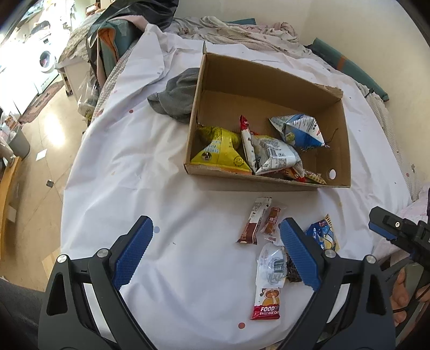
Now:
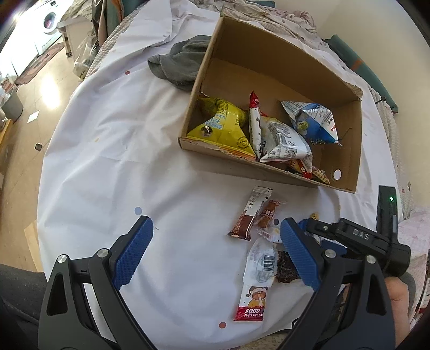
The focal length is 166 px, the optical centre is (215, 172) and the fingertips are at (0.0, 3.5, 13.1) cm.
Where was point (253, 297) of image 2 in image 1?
[266, 295]
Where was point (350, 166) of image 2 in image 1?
[341, 164]
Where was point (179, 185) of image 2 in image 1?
[189, 205]
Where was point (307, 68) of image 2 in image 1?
[285, 84]
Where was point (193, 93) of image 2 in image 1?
[190, 128]
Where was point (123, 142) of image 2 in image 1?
[136, 173]
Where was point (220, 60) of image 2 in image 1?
[211, 92]
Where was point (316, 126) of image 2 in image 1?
[303, 135]
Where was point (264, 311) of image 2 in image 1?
[279, 308]
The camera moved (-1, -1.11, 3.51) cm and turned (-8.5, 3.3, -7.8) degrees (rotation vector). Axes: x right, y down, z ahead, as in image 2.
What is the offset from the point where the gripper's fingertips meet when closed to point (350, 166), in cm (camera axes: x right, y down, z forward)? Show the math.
In image 1: (341, 164)
Lens distortion: too large to triangulate
Depth by eye ≈ 22.0 cm
Right of the camera ≈ 23.5 cm
Down from the camera ≈ -1.1 cm
Offset = (right, down, depth) - fingertips = (23.5, -1.1, 22.0) - (0.0, 3.5, 13.1) = (23.5, -4.6, 8.9) cm
Would closing now pinch that exact spot? no
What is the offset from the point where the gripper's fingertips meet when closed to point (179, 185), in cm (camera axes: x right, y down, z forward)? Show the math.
In image 1: (189, 205)
Lens distortion: small
With the camera's turn undone = (189, 205) rotated by (8.5, -3.3, 7.8) degrees = (177, 176)
Shift in y = 176 - 185 = -9 px, too small to triangulate
Depth by eye ≈ 21.3 cm
Right of the camera ≈ -4.8 cm
Down from the camera ≈ 1.7 cm
Offset = (right, down, depth) - fingertips = (-4.8, 1.7, 21.3) - (0.0, 3.5, 13.1) = (-4.8, -1.8, 8.2) cm
Would closing now pinch that exact spot? no
